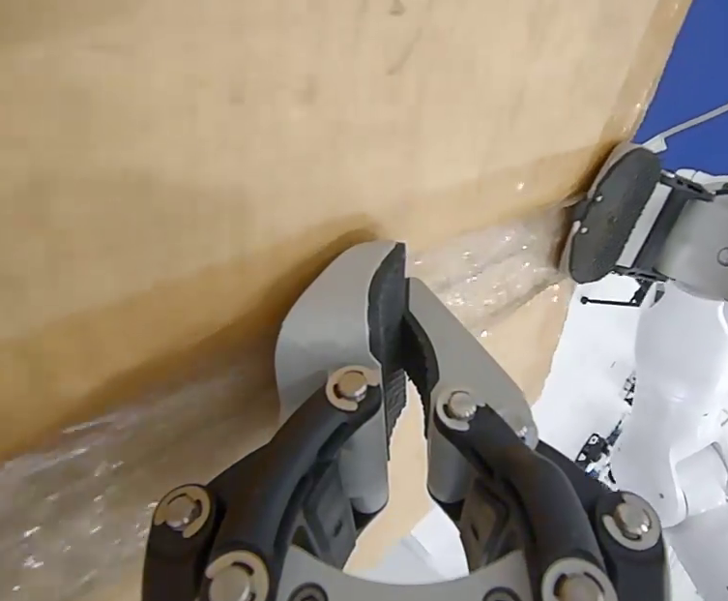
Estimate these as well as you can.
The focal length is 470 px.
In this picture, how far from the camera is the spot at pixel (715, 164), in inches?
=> 33.5 inches.
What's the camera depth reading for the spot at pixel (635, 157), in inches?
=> 6.6 inches.
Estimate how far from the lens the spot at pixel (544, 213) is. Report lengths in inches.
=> 6.5 inches.
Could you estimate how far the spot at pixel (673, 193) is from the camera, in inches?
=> 7.5 inches.
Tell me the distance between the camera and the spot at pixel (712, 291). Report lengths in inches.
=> 7.9 inches.
